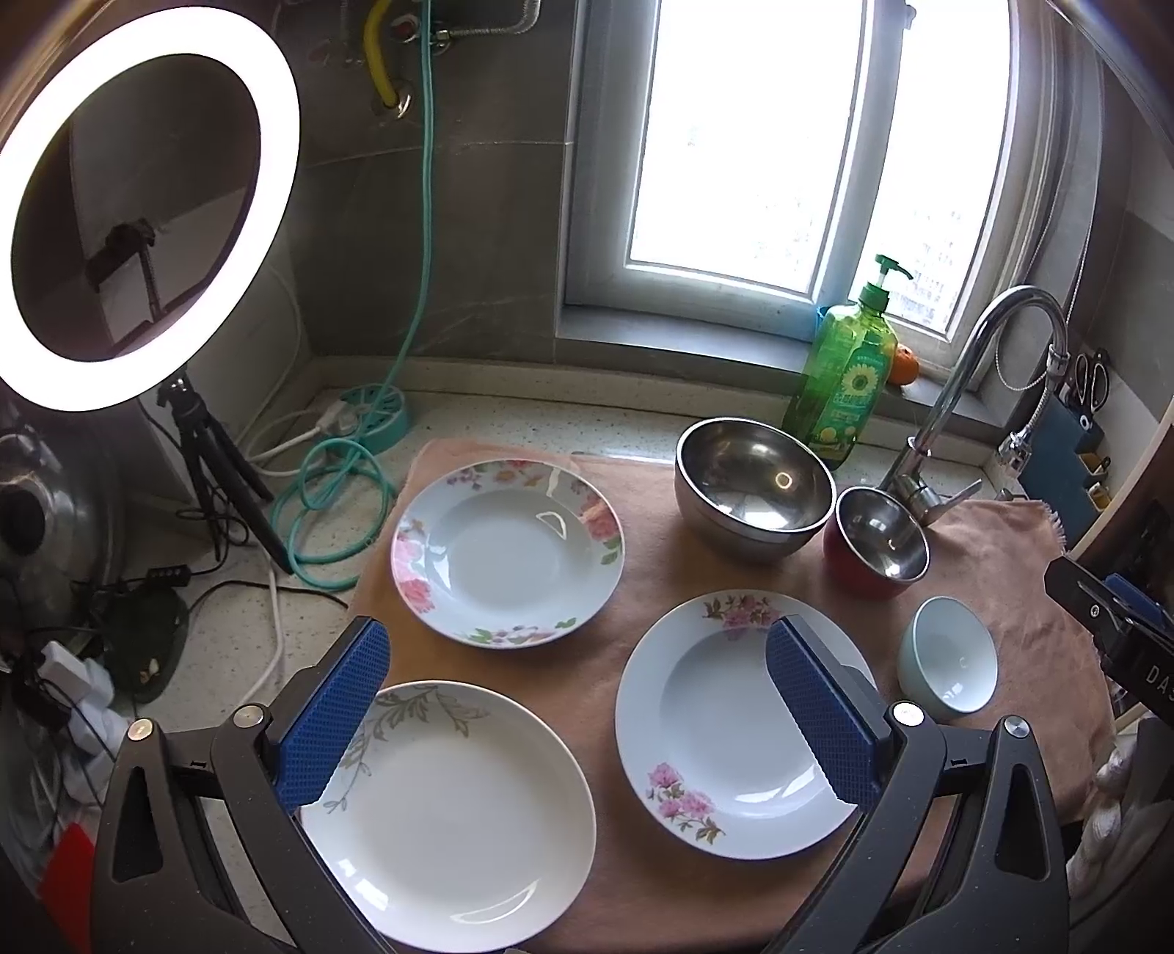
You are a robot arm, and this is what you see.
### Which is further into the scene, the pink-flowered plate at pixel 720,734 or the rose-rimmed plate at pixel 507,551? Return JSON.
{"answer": "rose-rimmed plate"}

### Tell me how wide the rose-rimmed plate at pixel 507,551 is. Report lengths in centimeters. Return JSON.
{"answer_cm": 17.9}

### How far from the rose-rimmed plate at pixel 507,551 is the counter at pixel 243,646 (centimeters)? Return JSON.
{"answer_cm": 26.6}

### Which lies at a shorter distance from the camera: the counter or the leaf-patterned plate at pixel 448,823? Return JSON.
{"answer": "leaf-patterned plate"}

